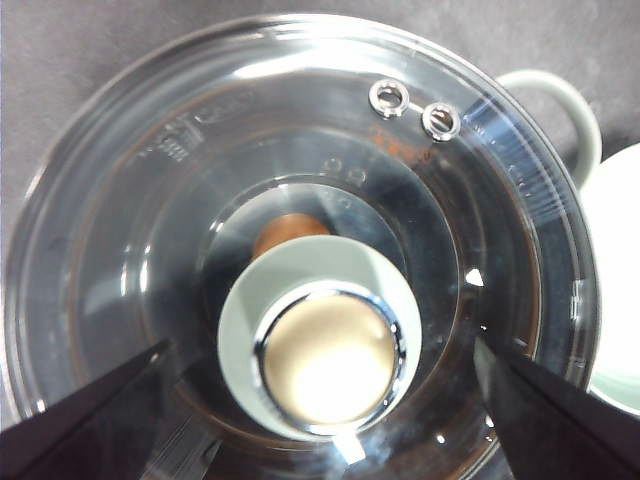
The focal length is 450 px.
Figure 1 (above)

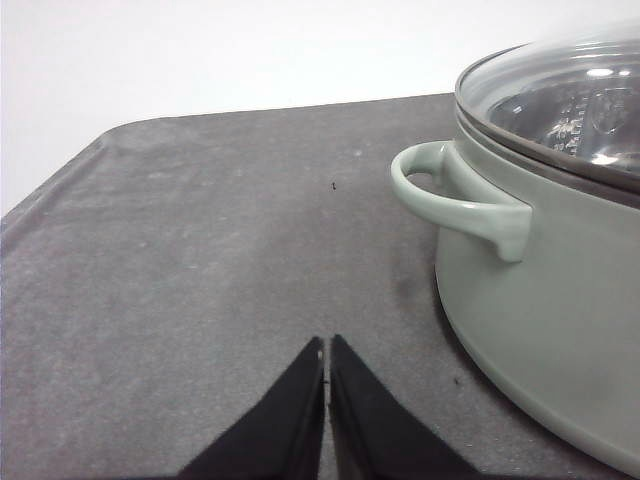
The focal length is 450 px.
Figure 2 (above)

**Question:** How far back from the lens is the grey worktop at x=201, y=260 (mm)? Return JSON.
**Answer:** {"estimate_mm": 385}

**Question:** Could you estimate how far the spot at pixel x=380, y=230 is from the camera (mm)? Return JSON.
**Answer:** {"estimate_mm": 399}

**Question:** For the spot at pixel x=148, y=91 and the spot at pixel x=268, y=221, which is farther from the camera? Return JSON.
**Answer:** {"estimate": "spot at pixel x=148, y=91"}

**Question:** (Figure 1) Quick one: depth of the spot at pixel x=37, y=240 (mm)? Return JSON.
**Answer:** {"estimate_mm": 178}

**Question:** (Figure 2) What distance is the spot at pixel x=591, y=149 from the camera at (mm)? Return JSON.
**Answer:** {"estimate_mm": 315}

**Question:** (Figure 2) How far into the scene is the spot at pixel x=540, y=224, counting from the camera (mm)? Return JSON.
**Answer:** {"estimate_mm": 165}

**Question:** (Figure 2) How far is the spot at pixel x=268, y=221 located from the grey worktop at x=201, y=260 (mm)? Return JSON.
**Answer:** {"estimate_mm": 76}

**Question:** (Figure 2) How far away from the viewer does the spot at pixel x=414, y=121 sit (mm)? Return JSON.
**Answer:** {"estimate_mm": 630}

